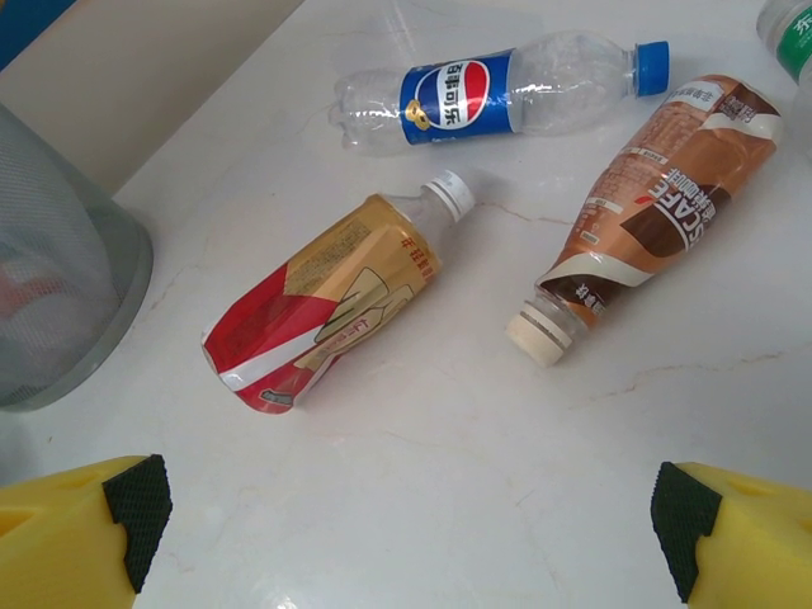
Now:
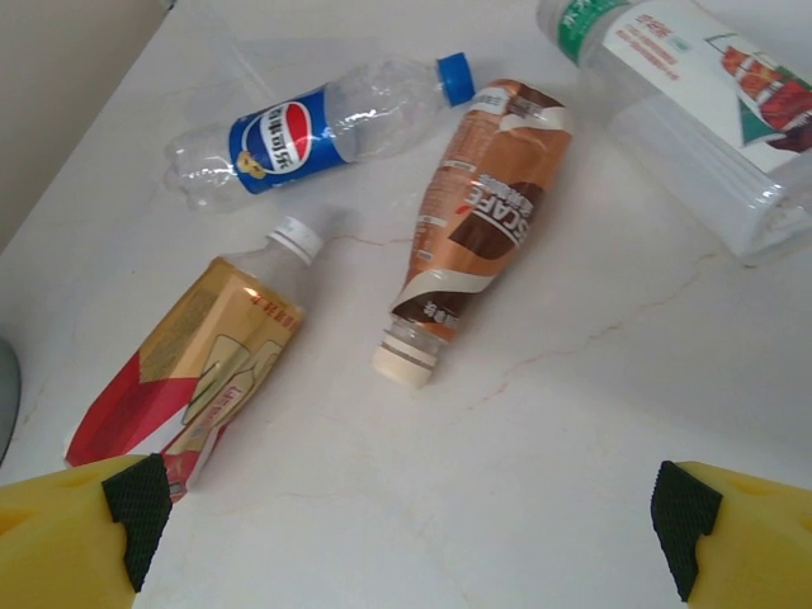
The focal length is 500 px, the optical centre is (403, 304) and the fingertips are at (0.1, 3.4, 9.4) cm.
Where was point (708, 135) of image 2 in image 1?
out of view
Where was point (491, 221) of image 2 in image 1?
[670, 218]
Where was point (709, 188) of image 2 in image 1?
out of view
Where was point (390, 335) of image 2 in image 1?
[532, 307]
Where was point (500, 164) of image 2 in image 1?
[694, 162]
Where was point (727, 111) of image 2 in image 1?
out of view
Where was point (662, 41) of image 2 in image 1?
out of view
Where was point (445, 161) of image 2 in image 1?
[633, 148]
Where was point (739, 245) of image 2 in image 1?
out of view
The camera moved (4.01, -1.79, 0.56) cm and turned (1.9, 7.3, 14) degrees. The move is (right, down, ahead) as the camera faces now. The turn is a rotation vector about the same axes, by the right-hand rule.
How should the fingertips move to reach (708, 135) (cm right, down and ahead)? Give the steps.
In image 1: out of view, so can't triangulate
Depth by eye ≈ 20.0 cm
Right of the camera ≈ 12.4 cm
Down from the camera ≈ -6.9 cm
From the fingertips = (right, down, depth) - fingertips = (12.4, -6.9, 20.0) - (0.1, 3.4, 9.4) = (12.3, -10.3, 10.6) cm
Would the fingertips close on that exact spot? no
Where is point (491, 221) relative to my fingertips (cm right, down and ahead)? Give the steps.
In image 1: (670, 218)
Lens distortion: small
Without the rotation = (670, 218) rotated by (-1.9, -7.3, -14) degrees = (568, 188)
Shift in x = 568 - 491 = 77 px
Pixels from centre = 568 - 403 = 165 px
Depth = (focal length * move right - pixels from centre * move ahead) / shift = (500 * 4.01 - 165 * 0.56) / 77 = (2005 - 92.4) / 77 = 1912.6 / 77 = 24.8 cm
Right of the camera = (x - centre x) * depth / focal length = (491 - 403) * 24.8 / 500 = 4.4 cm
Down from the camera = (y - centre y) * depth / focal length = (221 - 304) * 24.8 / 500 = -4.1 cm
From the fingertips = (right, down, depth) - fingertips = (4.4, -4.1, 24.8) - (0.1, 3.4, 9.4) = (4.3, -7.5, 15.4) cm
Would the fingertips close on that exact spot? no
